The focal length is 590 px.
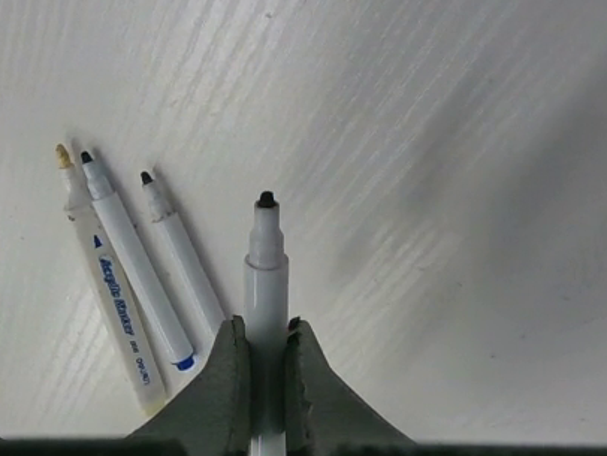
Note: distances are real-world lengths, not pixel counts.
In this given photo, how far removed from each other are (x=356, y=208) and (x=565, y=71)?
0.064 meters

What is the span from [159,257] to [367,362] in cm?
8.0

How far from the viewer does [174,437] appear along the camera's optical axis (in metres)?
0.075

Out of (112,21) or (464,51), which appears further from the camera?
(112,21)

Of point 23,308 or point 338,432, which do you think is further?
point 23,308

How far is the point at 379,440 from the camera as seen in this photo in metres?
0.075

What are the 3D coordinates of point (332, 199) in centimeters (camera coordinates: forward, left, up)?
(17.4, -0.8, 0.8)

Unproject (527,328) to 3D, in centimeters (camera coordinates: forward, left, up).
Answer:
(17.4, -6.6, -3.0)

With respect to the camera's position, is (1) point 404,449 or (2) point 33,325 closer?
(1) point 404,449

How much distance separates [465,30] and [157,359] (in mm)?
161

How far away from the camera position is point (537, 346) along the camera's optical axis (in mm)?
175

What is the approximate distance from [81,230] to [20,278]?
55 millimetres

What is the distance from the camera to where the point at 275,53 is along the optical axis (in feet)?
0.525

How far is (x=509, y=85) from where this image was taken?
0.147m

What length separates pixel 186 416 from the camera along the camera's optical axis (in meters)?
0.084

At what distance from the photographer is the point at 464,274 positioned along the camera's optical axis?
0.172 m

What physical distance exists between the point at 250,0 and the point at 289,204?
0.190 feet

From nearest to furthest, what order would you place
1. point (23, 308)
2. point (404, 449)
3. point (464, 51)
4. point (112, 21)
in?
point (404, 449) < point (464, 51) < point (112, 21) < point (23, 308)

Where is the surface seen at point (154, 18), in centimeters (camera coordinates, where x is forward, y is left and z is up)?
(16.6, 4.2, 5.9)

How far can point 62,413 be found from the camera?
0.264m

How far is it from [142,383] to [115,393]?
0.098ft

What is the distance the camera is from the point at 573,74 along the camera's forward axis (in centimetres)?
14.2

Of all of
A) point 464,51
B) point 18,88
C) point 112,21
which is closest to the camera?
point 464,51
